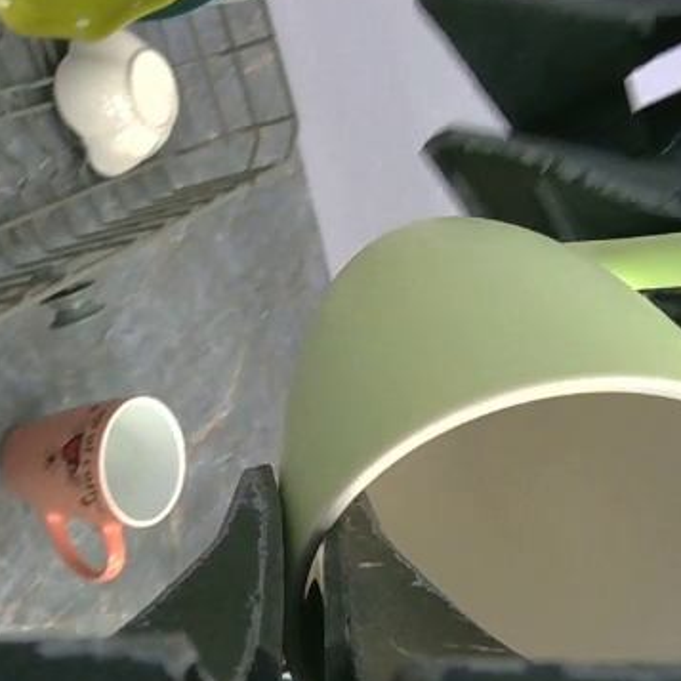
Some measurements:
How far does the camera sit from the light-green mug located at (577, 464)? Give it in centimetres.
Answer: Somewhere near 16.4 centimetres.
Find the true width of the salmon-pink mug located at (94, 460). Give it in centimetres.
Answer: I'd estimate 9.0 centimetres.
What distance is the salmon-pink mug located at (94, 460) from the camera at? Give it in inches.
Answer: Depth: 16.3 inches.
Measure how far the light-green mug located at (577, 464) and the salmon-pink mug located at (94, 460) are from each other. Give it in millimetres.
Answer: About 301 millimetres, straight-line.
